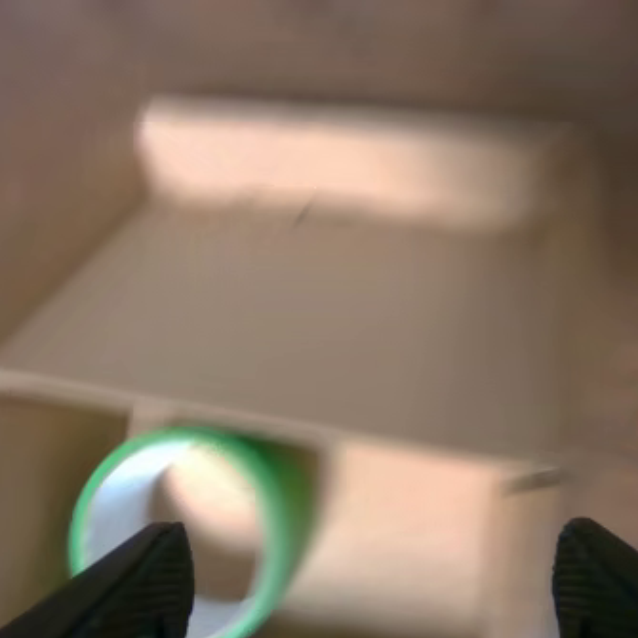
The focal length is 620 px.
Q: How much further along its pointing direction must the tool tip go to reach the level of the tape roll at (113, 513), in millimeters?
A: 134
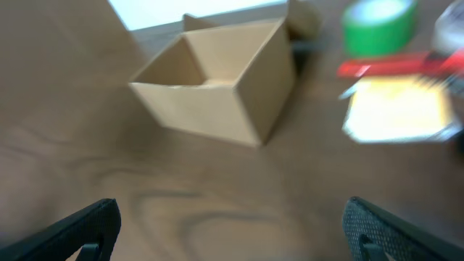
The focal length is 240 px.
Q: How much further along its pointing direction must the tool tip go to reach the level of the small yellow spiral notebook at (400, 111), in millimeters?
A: 154
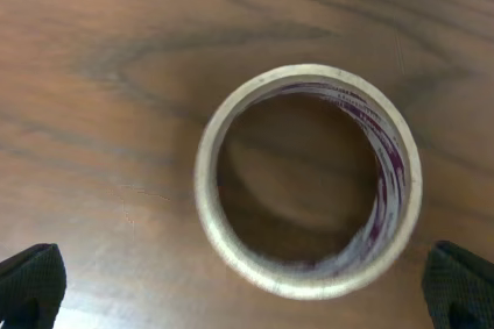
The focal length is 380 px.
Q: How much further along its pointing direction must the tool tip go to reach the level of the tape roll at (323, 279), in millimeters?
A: 38
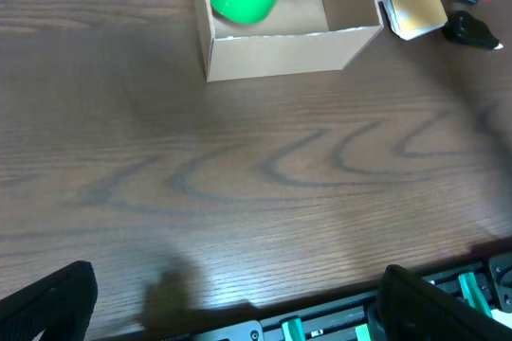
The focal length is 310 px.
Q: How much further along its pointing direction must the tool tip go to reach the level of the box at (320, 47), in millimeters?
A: 301
